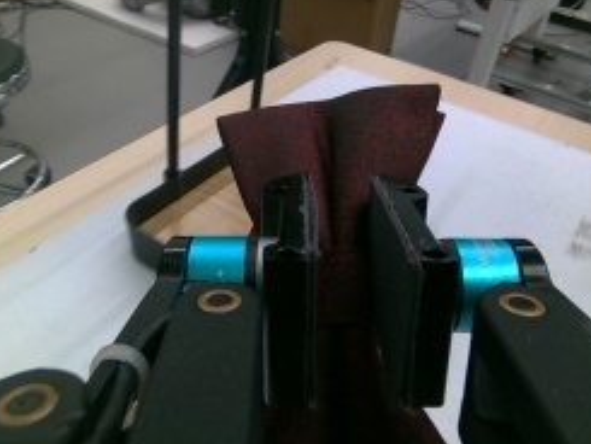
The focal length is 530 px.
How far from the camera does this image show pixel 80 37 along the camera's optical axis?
2094mm

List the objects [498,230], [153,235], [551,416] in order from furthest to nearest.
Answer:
[498,230]
[153,235]
[551,416]

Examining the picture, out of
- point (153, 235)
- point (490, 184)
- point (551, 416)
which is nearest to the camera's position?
point (551, 416)

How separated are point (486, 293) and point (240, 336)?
1.34 inches

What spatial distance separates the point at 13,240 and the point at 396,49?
223.6cm

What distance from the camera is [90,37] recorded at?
2.105 m

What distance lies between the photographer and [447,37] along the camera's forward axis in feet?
8.307

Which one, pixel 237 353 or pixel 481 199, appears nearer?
pixel 237 353

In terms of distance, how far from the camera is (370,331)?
11.0 cm

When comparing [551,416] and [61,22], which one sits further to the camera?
[61,22]

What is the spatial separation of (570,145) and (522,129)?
0.059m

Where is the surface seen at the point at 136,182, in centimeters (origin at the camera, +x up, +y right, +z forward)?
(3.2, -12.7, 41.4)

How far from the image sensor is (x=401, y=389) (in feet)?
0.284

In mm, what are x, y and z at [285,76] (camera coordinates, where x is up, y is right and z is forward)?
(168, -11, 594)

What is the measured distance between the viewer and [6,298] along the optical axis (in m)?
0.295

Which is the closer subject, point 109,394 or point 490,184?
point 109,394

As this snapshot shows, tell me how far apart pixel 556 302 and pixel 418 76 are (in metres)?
0.604

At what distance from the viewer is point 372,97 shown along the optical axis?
122 millimetres

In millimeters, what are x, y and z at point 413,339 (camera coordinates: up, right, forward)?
(-18, 18, 82)

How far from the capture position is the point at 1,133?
1.519 metres

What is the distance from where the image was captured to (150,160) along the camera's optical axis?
0.443 meters

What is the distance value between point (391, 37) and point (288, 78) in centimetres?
174.2
